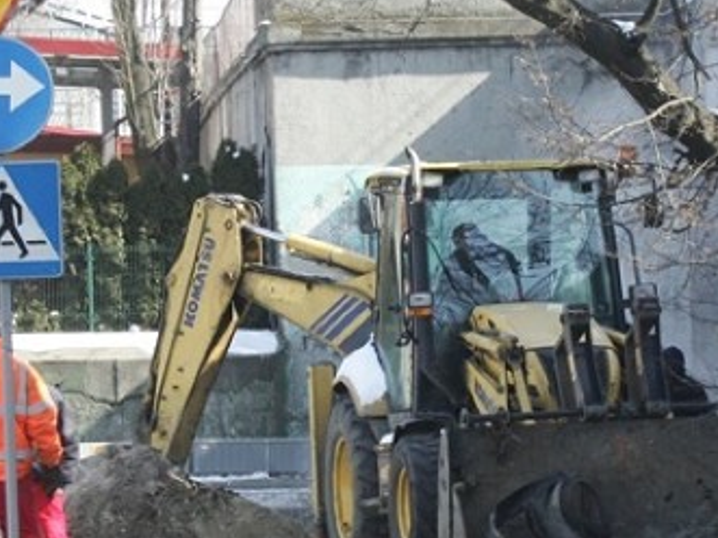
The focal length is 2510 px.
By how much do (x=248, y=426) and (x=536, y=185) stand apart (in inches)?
497

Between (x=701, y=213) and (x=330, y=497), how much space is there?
4006 mm

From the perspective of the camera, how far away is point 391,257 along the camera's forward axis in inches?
639

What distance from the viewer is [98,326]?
30894 mm

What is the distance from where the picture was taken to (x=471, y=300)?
53.2 feet

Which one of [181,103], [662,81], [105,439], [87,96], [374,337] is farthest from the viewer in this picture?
[87,96]

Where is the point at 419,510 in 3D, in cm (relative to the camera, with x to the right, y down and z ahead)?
(37, 146, 1510)

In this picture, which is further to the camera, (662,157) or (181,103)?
(181,103)

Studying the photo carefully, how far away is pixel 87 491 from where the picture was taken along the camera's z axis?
681 inches

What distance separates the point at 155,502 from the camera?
1697 centimetres

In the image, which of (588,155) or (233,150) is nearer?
(588,155)

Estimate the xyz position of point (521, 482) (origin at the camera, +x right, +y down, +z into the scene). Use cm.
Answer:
(97, 127, 1495)

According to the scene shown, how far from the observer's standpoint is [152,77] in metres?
42.6

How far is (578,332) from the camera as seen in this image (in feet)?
51.4

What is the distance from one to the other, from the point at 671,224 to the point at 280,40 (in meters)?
14.9

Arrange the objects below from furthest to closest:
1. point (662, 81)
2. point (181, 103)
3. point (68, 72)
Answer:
point (68, 72) → point (181, 103) → point (662, 81)

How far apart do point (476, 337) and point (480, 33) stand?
14.0m

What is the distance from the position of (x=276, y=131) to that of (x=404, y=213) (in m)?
13.5

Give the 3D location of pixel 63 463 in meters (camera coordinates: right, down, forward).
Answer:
(-1.52, 1.00, 12.98)

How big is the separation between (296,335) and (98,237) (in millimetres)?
4104

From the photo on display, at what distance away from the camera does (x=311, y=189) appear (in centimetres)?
2970

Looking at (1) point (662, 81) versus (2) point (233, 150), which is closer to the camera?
(1) point (662, 81)

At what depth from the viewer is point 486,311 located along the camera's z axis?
15937 millimetres
